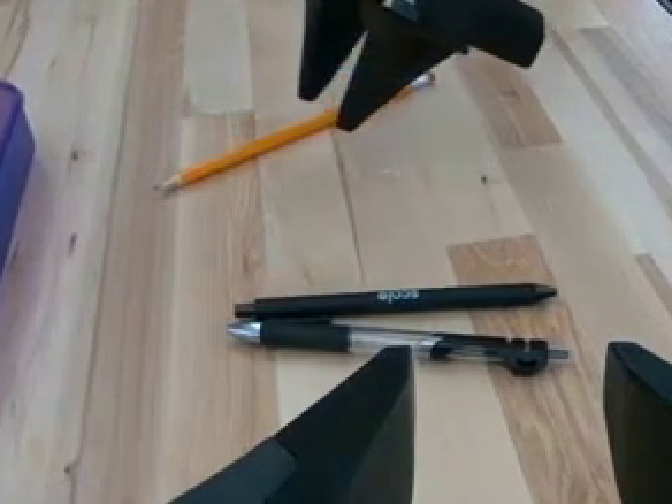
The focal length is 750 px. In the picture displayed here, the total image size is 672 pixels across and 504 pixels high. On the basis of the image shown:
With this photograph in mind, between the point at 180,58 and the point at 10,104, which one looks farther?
the point at 180,58

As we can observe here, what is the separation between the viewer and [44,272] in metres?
0.379

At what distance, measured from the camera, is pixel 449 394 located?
0.998ft

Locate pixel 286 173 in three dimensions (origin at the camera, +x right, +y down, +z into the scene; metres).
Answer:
(-0.026, -0.044, 0.424)

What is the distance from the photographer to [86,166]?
1.449ft

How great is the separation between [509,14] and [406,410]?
27.7 centimetres

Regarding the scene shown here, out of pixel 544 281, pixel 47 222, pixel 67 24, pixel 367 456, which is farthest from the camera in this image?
pixel 67 24

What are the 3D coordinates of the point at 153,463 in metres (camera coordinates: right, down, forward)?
(-0.067, 0.080, 0.294)

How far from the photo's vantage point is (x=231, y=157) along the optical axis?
1.413ft

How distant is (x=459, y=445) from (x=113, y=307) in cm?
17.1

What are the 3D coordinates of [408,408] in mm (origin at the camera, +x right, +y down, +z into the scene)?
(9, 19, 90)

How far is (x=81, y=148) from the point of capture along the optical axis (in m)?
0.456

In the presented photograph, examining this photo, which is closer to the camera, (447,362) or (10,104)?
(447,362)

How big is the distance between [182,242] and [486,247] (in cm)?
15.1

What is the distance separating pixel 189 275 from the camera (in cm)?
37.0

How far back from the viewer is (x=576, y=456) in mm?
278

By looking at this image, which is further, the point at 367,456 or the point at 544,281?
the point at 544,281

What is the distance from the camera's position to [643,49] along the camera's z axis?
0.504 m

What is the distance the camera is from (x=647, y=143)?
42.3 centimetres

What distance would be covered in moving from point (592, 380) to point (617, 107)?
0.222 metres

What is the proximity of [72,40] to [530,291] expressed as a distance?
388 millimetres

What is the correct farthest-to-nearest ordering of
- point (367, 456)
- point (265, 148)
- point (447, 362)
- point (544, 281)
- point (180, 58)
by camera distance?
point (180, 58) > point (265, 148) > point (544, 281) > point (447, 362) > point (367, 456)

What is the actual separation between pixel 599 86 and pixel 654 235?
149mm
